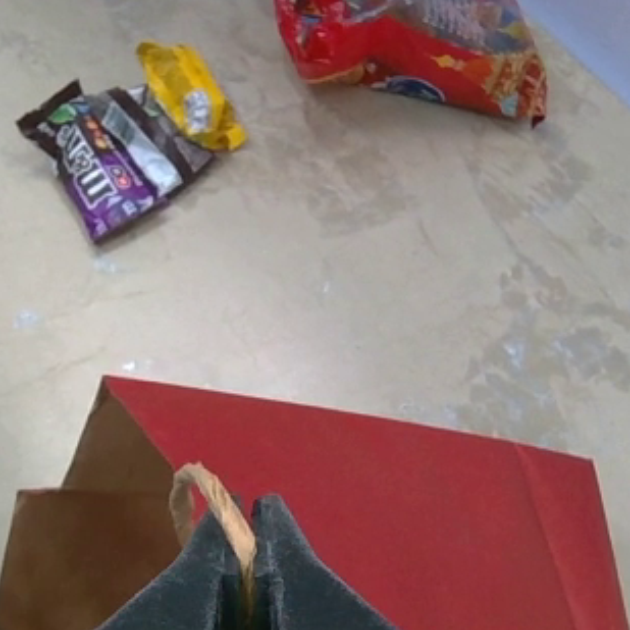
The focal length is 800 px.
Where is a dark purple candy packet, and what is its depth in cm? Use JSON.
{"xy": [107, 188], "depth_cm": 57.6}
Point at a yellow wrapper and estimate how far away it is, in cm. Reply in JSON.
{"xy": [180, 78], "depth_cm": 61.7}
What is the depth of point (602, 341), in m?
0.559
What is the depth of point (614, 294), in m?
0.578
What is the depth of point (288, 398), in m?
0.534
